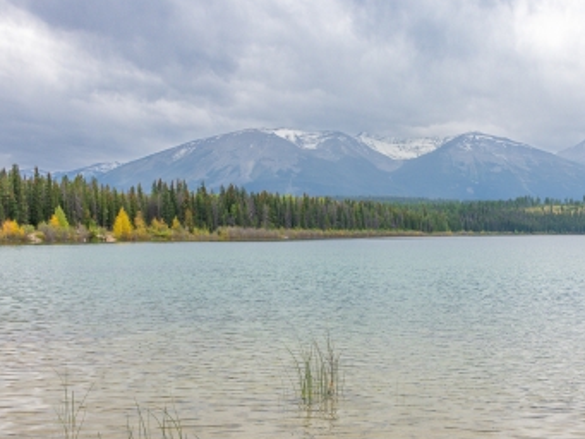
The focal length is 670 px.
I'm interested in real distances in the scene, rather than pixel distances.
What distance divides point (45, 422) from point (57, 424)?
0.34 metres

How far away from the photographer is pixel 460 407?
16768mm

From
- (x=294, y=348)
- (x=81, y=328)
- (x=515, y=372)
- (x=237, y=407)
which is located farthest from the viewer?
(x=81, y=328)

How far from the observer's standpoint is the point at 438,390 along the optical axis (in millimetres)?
18686

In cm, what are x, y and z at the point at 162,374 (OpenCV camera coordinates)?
(-404, 489, 2147)

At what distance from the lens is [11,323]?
112 feet

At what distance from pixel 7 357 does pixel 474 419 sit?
17.2m

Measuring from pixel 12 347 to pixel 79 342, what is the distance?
2422 mm

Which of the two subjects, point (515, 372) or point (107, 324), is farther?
point (107, 324)

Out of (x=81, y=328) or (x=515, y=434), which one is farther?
(x=81, y=328)

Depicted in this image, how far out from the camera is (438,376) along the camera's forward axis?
20.5 m

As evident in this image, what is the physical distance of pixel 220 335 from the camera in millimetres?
29553

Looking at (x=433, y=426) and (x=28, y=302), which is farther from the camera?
(x=28, y=302)

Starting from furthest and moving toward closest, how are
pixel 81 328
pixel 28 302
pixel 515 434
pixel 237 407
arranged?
pixel 28 302 > pixel 81 328 > pixel 237 407 > pixel 515 434

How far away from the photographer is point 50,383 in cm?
2056

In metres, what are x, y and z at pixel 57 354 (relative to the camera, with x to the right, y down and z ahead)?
(-8.53, 4.97, 25.52)

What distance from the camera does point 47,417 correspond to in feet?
55.1

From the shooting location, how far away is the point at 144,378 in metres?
21.0

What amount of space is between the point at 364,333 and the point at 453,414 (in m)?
13.4

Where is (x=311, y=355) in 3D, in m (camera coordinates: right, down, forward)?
(0.68, 4.75, 23.21)

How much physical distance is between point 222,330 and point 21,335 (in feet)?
27.8

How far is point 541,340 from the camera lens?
2693 centimetres

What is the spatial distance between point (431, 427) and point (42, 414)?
9.52 metres
